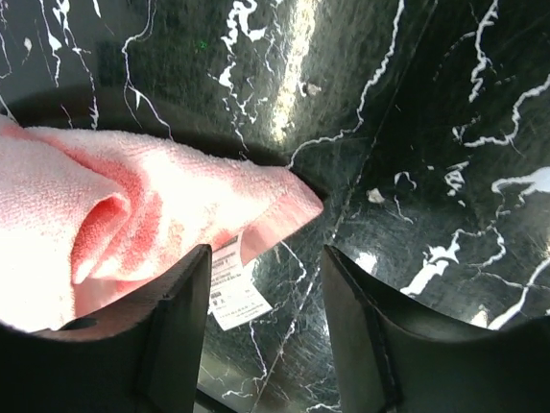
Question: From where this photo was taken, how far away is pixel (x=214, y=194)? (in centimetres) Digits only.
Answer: 16.9

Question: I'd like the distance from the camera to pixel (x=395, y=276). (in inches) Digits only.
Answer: 6.7

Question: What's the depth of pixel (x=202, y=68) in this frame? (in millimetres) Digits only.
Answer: 153

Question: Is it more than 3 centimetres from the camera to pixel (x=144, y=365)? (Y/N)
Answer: Y

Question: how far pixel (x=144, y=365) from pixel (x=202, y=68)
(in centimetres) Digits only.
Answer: 12.0

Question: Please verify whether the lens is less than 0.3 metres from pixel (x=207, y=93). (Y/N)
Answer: Y

